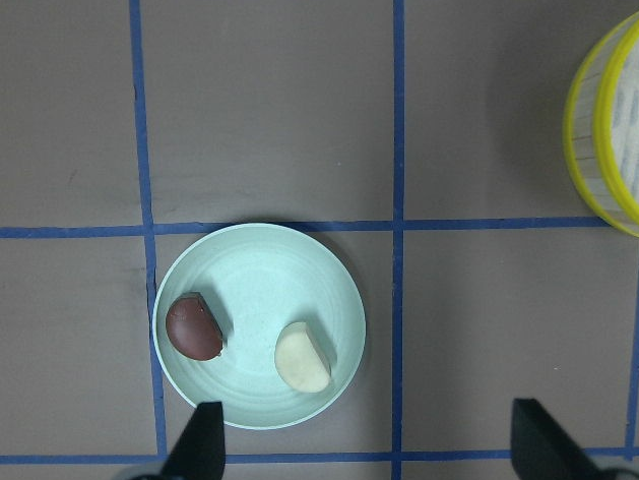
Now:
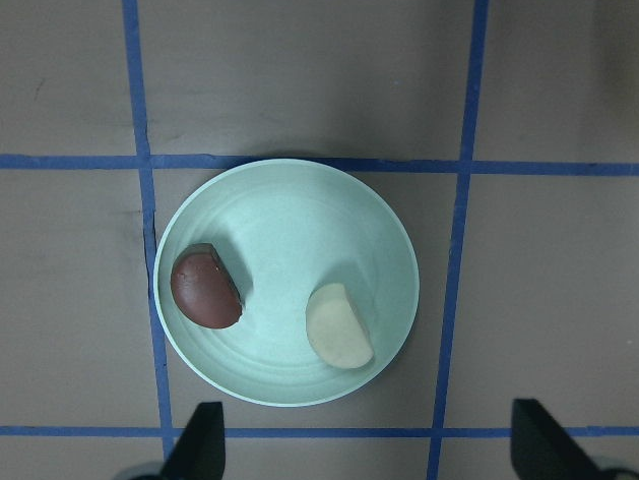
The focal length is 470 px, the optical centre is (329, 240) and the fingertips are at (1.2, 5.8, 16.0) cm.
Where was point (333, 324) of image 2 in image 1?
[295, 353]
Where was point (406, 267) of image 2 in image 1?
[355, 307]
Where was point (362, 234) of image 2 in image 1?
[319, 281]
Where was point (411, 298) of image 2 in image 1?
[361, 333]
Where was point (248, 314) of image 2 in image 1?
[229, 351]
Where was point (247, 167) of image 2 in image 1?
[226, 230]
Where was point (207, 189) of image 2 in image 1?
[196, 248]
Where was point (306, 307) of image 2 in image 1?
[276, 343]
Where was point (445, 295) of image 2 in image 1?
[392, 331]
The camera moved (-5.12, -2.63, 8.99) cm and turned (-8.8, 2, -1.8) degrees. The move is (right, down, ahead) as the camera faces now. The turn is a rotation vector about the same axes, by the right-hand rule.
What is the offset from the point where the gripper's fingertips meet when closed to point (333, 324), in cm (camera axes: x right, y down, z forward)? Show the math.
Same point in image 1: (295, 353)
Lens distortion: small
Without the rotation = (295, 353) rotated by (8.8, -2, 1.8) degrees = (277, 278)
Disparity in x = 277 - 333 = -56 px
Pixels from centre = 277 - 329 = -52 px
Depth = (focal length * move right - pixels from centre * move ahead) / disparity = (470 * (-5.12) - (-52) * 8.99) / (-56) = (-2406.4 - (-467.48)) / (-56) = -1938.92 / (-56) = 34.6 cm
Right of the camera = (x - centre x) * depth / focal length = (333 - 329) * 34.6 / 470 = 0.3 cm
Down from the camera = (y - centre y) * depth / focal length = (324 - 240) * 34.6 / 470 = 6.2 cm
From the fingertips = (right, down, depth) - fingertips = (0.3, 6.2, 34.6) - (1.2, 5.8, 16.0) = (-0.9, 0.4, 18.6) cm
Between the fingers? no
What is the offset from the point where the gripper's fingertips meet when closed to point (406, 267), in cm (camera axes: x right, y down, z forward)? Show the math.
Same point in image 1: (355, 307)
Lens distortion: small
Without the rotation = (355, 307) rotated by (8.8, -2, 1.8) degrees = (337, 235)
Disparity in x = 337 - 406 = -69 px
Pixels from centre = 337 - 329 = 8 px
Depth = (focal length * move right - pixels from centre * move ahead) / disparity = (470 * (-5.12) - 8 * 8.99) / (-69) = (-2406.4 - 71.92) / (-69) = -2478.32 / (-69) = 35.9 cm
Right of the camera = (x - centre x) * depth / focal length = (406 - 329) * 35.9 / 470 = 5.9 cm
Down from the camera = (y - centre y) * depth / focal length = (267 - 240) * 35.9 / 470 = 2.1 cm
From the fingertips = (right, down, depth) - fingertips = (5.9, 2.1, 35.9) - (1.2, 5.8, 16.0) = (4.7, -3.7, 19.9) cm
Between the fingers? no
